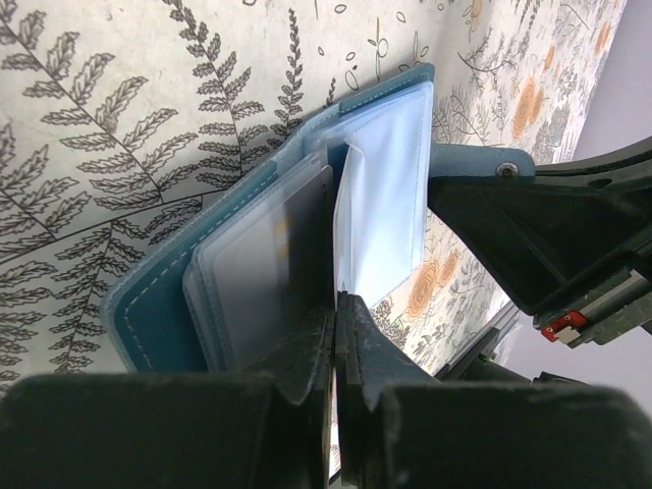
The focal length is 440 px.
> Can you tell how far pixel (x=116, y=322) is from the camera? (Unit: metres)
Approx. 0.096 m
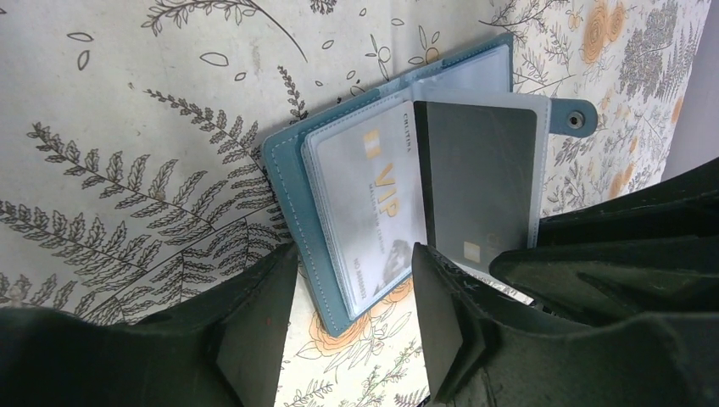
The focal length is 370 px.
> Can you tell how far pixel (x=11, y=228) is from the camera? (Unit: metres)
Approx. 0.093 m
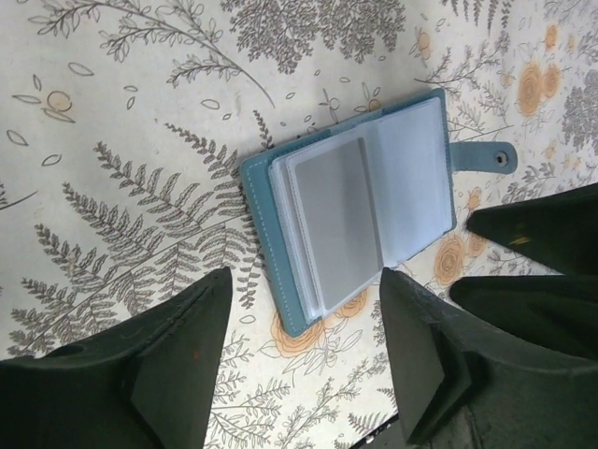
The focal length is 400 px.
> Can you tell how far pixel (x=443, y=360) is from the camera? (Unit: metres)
Approx. 0.080 m
